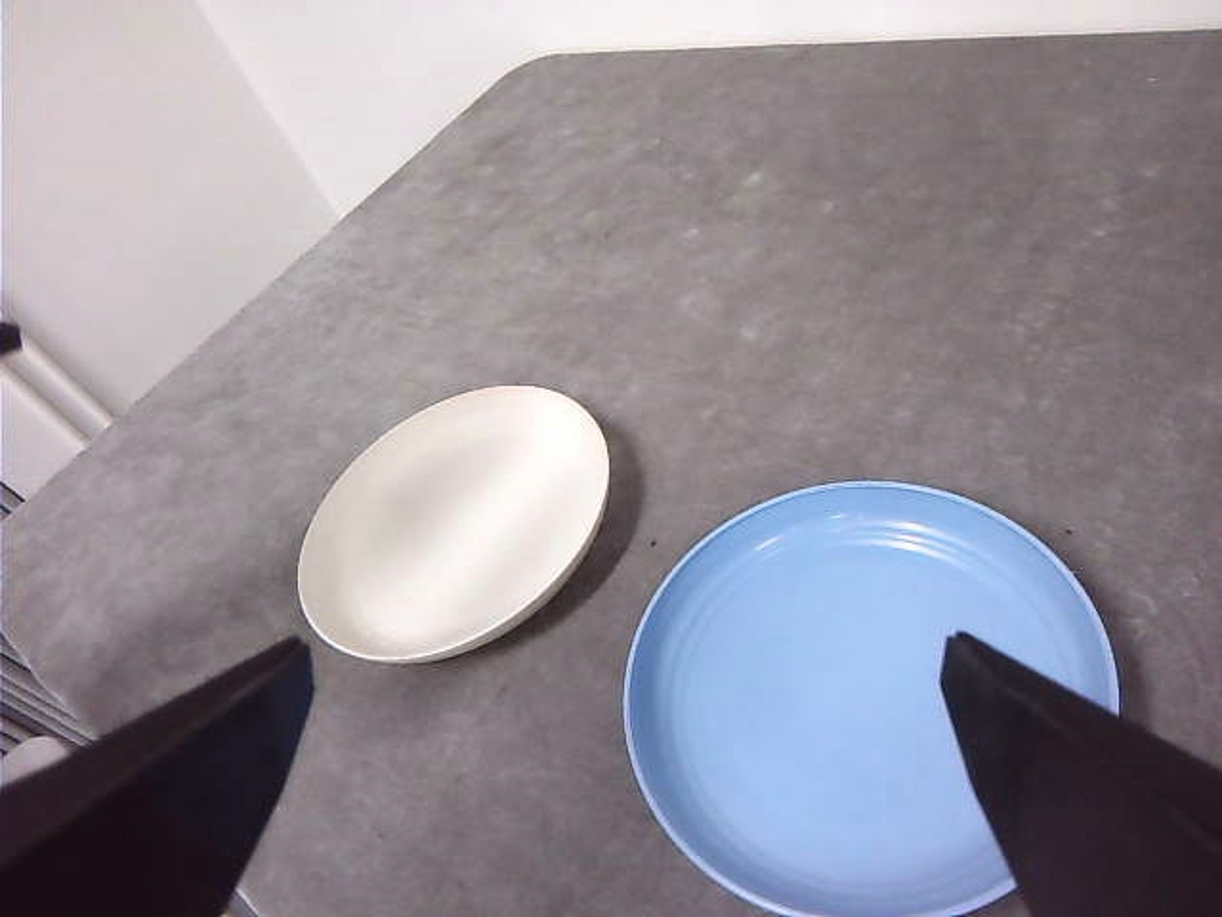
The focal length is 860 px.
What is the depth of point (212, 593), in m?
0.570
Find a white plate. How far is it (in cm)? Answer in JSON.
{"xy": [455, 520], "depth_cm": 53.8}
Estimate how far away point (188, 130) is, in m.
1.303
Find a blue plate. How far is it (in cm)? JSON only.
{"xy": [860, 688], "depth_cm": 37.8}
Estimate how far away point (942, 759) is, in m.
0.350
